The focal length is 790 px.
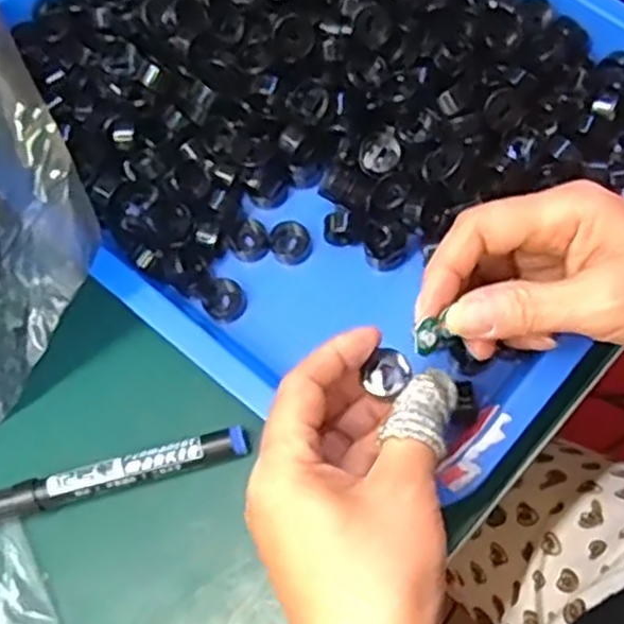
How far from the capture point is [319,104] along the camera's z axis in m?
0.401

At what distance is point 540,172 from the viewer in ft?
1.290

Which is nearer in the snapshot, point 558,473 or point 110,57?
point 110,57

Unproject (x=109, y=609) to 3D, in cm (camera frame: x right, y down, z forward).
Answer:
(-9.2, 13.8, 36.8)

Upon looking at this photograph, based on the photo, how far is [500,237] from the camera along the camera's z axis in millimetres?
301

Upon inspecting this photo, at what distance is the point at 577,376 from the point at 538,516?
224mm

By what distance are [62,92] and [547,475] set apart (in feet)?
1.330

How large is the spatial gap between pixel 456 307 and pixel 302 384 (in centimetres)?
6.8

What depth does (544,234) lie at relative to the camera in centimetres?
29.8

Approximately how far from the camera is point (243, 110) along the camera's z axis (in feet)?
1.355

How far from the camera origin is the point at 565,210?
0.298 m

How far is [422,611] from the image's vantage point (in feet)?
0.802

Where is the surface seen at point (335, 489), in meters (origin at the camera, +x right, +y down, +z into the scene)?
(0.009, 0.061, 0.268)

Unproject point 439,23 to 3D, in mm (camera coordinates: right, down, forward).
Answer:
(70, -153, 427)

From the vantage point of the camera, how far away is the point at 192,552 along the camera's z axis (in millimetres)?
375

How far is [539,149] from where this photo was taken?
0.395 metres

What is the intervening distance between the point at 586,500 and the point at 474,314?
0.292 meters

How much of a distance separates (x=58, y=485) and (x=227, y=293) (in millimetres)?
123

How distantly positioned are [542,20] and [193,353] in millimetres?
268
